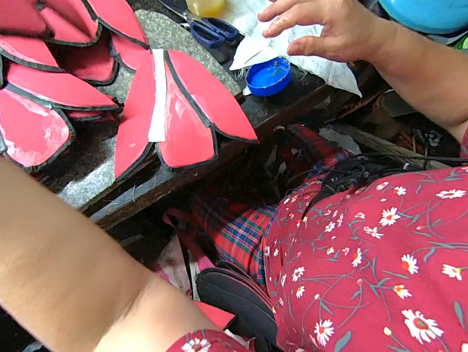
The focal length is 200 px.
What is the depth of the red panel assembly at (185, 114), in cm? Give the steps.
Endpoints: (116, 136), (257, 136)
Real size ≈ 23.8 cm
Size in the image = 257 - 116 = 141 px
Depth = focal length * real size / size in the image = 200 * 23.8 / 141 = 33.8 cm
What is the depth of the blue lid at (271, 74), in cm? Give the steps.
Endpoints: (246, 77), (291, 77)
Real size ≈ 7.6 cm
Size in the image = 291 - 246 = 45 px
Depth = focal length * real size / size in the image = 200 * 7.6 / 45 = 33.8 cm
